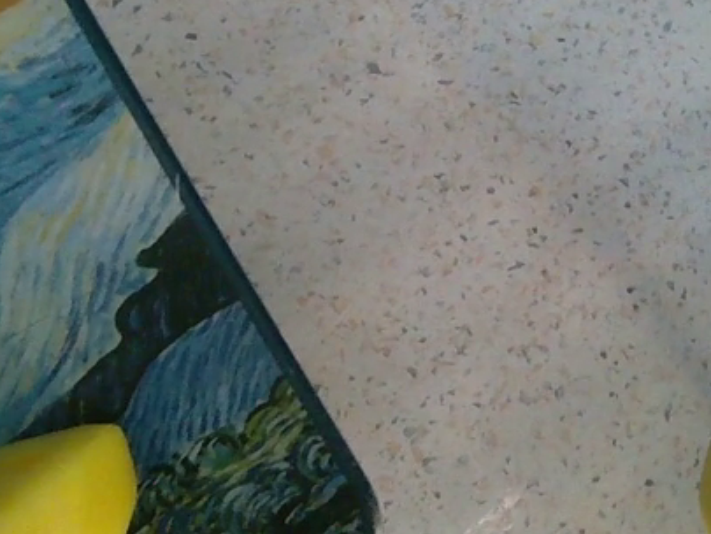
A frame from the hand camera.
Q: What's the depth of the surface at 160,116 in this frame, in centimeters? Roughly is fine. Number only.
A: 17
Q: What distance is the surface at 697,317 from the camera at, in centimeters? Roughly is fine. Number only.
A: 21
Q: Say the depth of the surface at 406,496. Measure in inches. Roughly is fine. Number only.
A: 7
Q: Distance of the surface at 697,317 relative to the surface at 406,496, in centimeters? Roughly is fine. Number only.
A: 10
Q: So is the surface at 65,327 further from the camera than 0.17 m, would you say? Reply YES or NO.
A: NO
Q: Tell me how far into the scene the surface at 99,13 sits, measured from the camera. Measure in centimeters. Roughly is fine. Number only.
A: 17
